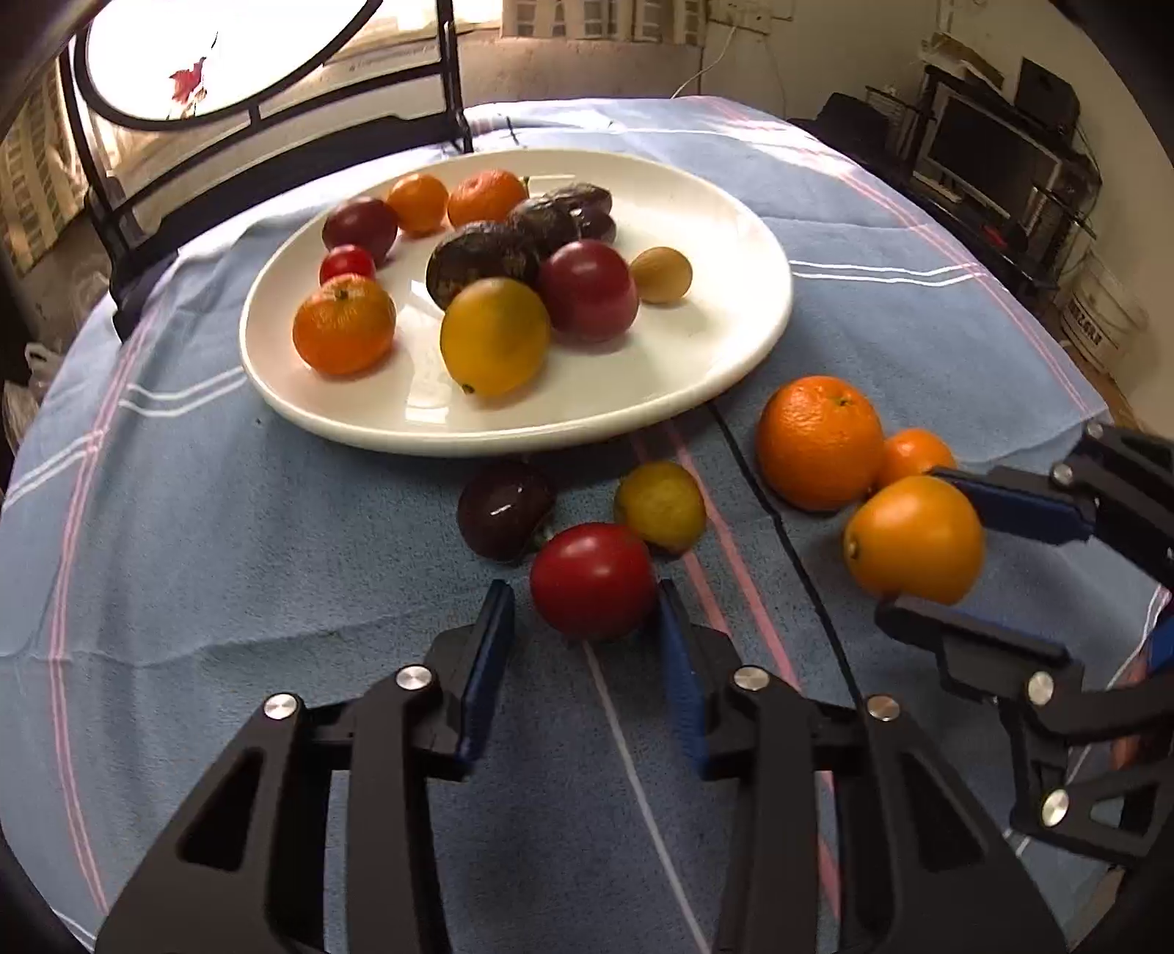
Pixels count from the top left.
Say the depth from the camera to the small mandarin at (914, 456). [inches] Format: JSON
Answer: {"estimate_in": 4.8}
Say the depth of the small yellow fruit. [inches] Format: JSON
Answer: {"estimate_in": 4.6}
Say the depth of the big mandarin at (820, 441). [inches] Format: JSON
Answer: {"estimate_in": 4.7}
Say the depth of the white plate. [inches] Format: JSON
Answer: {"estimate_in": 5.0}
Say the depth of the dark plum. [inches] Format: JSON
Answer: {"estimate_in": 4.7}
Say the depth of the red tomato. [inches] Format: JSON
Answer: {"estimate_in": 4.0}
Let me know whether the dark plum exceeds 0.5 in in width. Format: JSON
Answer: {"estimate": true}
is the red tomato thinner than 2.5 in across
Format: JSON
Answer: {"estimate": true}
